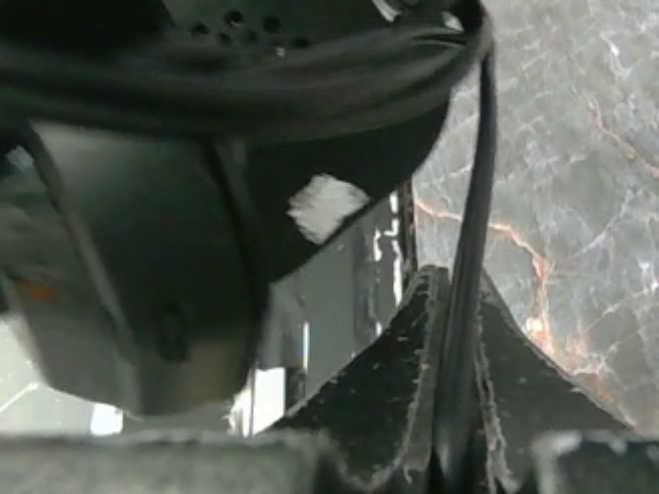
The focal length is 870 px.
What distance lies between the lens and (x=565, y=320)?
1.039ft

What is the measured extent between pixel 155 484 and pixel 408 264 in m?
0.32

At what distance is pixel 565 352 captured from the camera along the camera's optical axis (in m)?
0.31

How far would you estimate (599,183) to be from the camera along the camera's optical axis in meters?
0.34

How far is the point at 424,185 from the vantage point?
36.7 centimetres

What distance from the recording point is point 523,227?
0.34m

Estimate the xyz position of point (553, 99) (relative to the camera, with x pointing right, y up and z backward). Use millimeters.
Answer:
(98, 64, -366)

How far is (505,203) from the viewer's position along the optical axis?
1.146 ft

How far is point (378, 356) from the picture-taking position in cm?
10.2

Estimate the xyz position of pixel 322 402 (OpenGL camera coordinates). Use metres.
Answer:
(0.000, -0.016, -0.090)

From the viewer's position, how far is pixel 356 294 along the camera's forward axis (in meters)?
0.35

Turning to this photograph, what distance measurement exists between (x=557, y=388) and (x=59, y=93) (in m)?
0.07

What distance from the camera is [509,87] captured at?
377 mm

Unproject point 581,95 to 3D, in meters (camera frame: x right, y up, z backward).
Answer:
(0.109, 0.066, -0.361)
